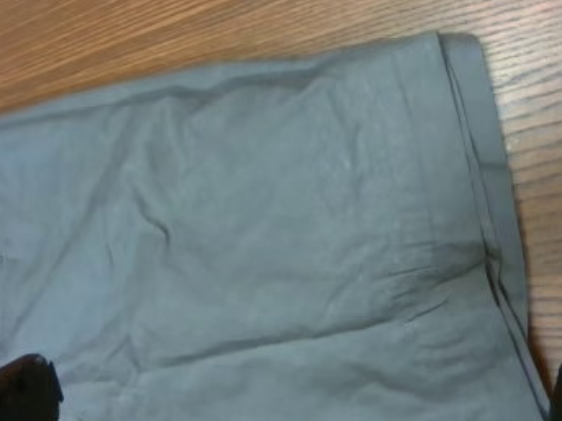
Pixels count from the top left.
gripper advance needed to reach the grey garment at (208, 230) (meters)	0.267
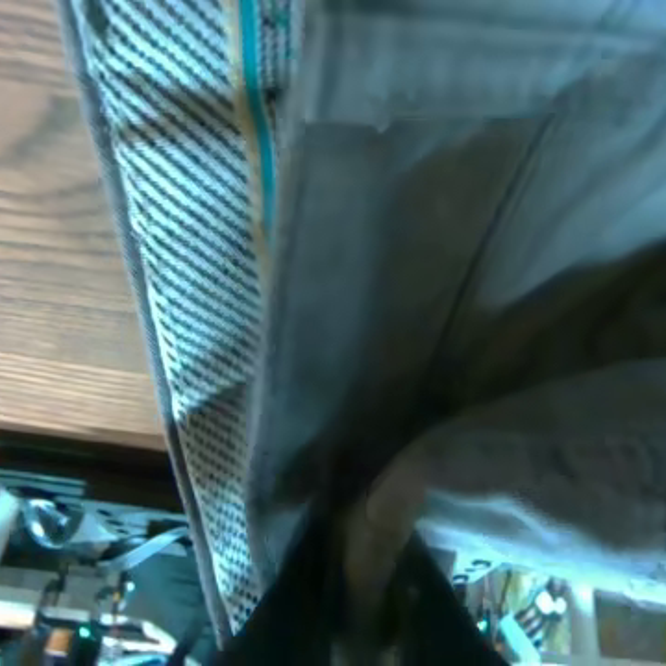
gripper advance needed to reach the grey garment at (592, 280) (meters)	0.050
